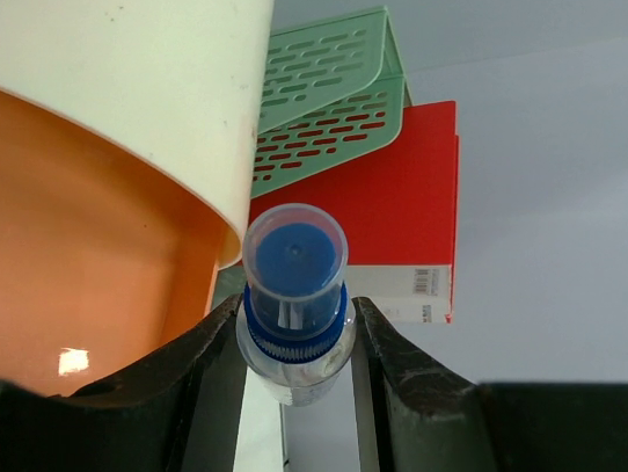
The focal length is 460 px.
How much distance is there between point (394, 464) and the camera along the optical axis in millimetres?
62

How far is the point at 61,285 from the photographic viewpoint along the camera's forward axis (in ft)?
0.648

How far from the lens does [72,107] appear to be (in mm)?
134

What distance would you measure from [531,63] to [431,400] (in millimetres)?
732

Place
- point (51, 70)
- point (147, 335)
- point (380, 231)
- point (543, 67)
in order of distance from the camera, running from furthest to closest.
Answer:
point (543, 67)
point (380, 231)
point (147, 335)
point (51, 70)

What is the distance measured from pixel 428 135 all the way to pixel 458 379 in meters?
0.415

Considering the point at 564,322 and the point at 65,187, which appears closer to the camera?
the point at 65,187

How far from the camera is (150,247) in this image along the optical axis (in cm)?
24.5

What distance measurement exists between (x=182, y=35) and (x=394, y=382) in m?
0.150

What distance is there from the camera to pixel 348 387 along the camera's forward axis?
2.613 ft

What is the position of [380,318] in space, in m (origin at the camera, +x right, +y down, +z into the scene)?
(0.017, 0.021, 0.117)

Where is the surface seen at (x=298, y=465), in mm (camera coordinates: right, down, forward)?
(-29, 432, 836)

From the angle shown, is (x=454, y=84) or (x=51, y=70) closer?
(x=51, y=70)

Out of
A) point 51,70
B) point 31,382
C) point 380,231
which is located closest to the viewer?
point 51,70

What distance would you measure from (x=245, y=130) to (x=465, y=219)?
0.572 m

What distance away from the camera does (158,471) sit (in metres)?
0.063

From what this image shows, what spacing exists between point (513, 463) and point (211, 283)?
23.4 cm

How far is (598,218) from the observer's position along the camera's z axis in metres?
0.650

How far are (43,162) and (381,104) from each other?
0.336m

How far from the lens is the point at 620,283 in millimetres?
642

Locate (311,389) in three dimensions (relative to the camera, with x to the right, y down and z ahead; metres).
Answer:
(-0.001, 0.043, 0.125)

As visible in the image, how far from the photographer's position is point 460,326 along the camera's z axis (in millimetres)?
731

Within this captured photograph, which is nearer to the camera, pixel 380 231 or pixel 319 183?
pixel 380 231
